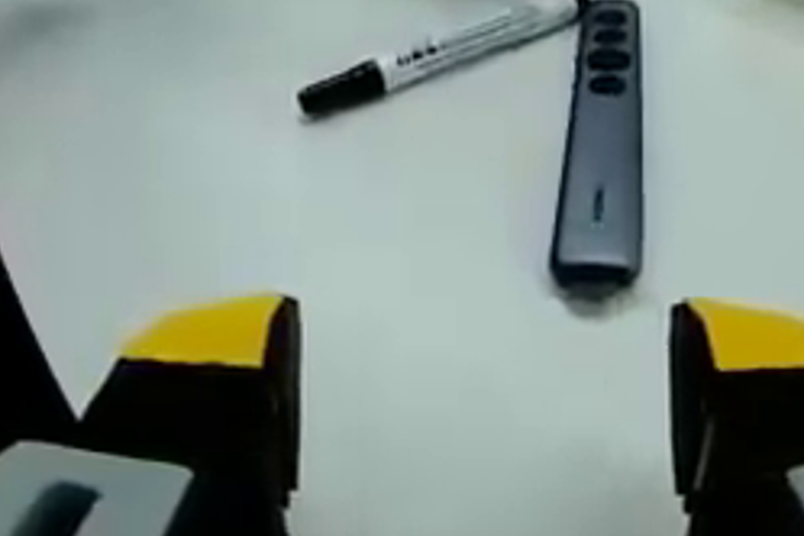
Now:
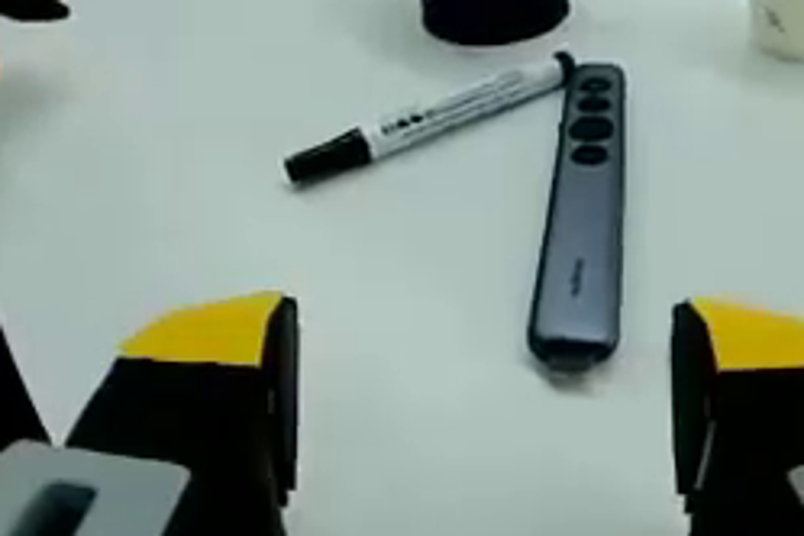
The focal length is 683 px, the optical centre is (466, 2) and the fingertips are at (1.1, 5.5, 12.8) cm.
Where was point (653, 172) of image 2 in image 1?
[670, 104]
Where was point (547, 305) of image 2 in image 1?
[568, 230]
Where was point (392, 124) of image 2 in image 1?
[406, 56]
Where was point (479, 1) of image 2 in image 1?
out of view
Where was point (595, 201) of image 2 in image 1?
[614, 130]
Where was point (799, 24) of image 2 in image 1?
out of view
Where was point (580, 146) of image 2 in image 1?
[597, 76]
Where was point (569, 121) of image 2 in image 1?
[586, 52]
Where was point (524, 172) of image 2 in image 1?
[541, 102]
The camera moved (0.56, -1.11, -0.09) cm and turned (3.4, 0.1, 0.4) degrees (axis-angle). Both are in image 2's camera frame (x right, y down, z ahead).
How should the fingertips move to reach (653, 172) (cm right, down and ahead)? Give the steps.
In image 1: (670, 104)
Lens distortion: too large to triangulate
Depth by eye ≈ 24.0 cm
Right of the camera ≈ 6.9 cm
Down from the camera ≈ 6.3 cm
Offset = (right, down, depth) - fingertips = (6.9, 6.3, 24.0) - (1.1, 5.5, 12.8) = (5.8, 0.8, 11.2) cm
Between the fingers? no
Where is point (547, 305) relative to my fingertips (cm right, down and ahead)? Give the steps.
In image 1: (568, 230)
Lens distortion: too large to triangulate
Depth by eye ≈ 17.5 cm
Right of the camera ≈ 2.2 cm
Down from the camera ≈ 8.4 cm
Offset = (right, down, depth) - fingertips = (2.2, 8.4, 17.5) - (1.1, 5.5, 12.8) = (1.1, 2.9, 4.7) cm
Between the fingers? no
